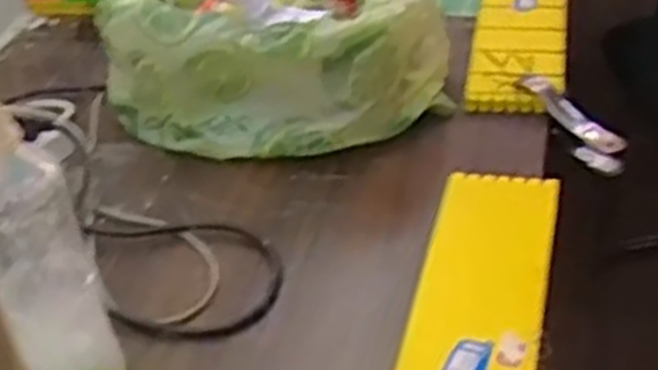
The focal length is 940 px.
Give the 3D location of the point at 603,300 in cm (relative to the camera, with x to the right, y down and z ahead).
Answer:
(43.0, 18.2, 152.1)

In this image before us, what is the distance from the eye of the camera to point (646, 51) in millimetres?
1318

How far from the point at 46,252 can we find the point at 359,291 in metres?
0.23

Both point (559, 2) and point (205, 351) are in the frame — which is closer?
point (205, 351)

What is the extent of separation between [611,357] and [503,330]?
3.424ft

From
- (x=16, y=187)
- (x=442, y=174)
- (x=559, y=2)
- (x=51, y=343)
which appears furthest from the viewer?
(x=559, y=2)

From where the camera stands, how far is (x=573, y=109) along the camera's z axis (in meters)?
0.77

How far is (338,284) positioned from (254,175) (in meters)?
0.15

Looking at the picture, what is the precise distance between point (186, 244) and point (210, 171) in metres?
0.08

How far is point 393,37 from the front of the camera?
75.1 cm

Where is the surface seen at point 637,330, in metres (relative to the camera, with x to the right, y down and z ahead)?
(0.489, 0.231, 1.544)

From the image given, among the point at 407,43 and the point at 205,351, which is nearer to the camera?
the point at 205,351

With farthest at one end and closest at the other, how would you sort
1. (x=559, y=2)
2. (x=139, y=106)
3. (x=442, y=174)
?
(x=559, y=2), (x=139, y=106), (x=442, y=174)

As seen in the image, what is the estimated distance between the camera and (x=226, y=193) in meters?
0.75

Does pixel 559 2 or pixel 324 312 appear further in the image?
pixel 559 2

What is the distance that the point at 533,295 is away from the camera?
2.019ft

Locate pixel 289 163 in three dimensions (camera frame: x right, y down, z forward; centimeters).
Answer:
(-3.3, -1.8, 78.3)

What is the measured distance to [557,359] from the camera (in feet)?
5.10

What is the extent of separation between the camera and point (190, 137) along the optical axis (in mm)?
800

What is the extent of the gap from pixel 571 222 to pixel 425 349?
3.070ft

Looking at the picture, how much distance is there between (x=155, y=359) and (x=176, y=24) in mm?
296

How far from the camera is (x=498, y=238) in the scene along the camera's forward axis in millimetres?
655

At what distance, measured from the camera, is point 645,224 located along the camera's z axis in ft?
4.75
